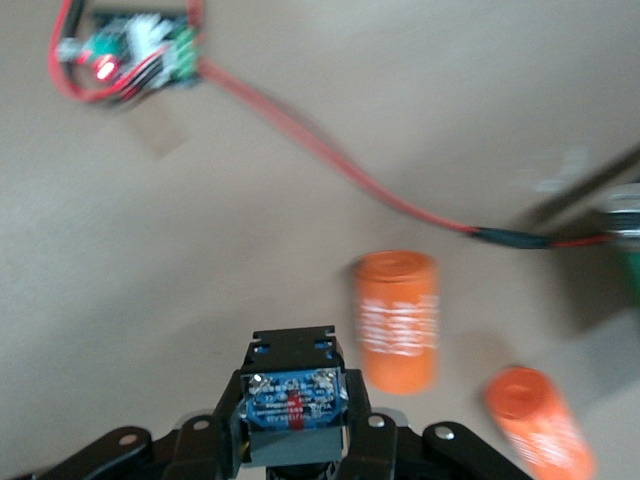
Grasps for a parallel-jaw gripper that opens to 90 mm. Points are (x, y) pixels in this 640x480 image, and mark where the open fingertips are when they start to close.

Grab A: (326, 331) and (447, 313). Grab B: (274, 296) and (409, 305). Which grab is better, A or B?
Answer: A

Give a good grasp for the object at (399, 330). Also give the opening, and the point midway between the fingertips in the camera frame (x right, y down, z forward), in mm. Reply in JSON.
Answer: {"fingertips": [[339, 322], [434, 306]], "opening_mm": 64, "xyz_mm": [42, 46, 254]}

